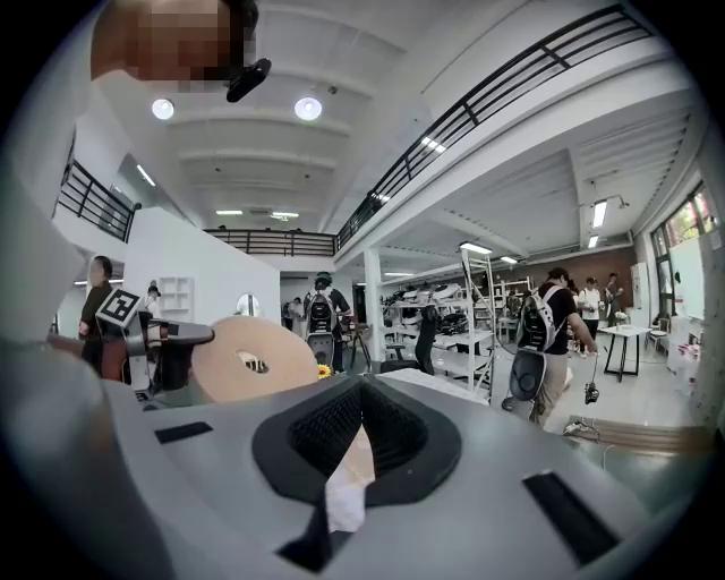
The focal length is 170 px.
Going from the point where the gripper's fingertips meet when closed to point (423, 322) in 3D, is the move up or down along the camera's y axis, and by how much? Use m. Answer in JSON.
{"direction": "down", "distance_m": 0.321}

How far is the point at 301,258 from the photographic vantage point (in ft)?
17.02

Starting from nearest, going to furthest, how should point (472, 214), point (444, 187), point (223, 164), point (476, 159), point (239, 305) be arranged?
point (476, 159) → point (444, 187) → point (472, 214) → point (239, 305) → point (223, 164)

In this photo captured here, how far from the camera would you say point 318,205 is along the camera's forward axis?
24.555ft

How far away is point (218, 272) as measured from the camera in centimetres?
293.3

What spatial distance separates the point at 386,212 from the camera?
2589 millimetres

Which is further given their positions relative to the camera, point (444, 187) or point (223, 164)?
point (223, 164)

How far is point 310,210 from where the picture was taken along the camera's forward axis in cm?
772.6

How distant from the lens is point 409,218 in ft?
7.39

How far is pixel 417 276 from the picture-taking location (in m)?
2.34

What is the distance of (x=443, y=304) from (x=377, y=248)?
202.3 centimetres

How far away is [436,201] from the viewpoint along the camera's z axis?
1.80 metres

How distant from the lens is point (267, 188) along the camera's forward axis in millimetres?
5754

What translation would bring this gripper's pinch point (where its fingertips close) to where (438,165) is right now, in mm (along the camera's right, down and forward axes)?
(855, -1472, 1477)

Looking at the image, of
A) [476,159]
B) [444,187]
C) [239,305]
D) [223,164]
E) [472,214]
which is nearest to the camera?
[476,159]

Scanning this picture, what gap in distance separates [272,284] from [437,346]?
3.58 metres

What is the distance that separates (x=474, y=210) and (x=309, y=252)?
15.227 feet

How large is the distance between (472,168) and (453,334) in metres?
1.88

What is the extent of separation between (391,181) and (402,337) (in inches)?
121.11

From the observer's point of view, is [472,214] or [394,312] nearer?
[472,214]

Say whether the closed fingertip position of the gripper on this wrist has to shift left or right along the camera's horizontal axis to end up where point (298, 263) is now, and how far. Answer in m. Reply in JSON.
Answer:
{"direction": "left", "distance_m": 2.023}

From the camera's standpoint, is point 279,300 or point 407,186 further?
point 279,300

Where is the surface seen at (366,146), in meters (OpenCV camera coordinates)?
(0.075, -3.791, 3.686)

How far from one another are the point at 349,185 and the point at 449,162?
4.19 meters

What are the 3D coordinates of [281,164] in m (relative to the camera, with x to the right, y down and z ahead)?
(-2.847, -4.415, 4.812)

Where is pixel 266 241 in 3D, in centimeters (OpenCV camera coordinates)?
(-302.8, -156.7, 484.0)

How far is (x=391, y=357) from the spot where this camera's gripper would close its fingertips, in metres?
3.92
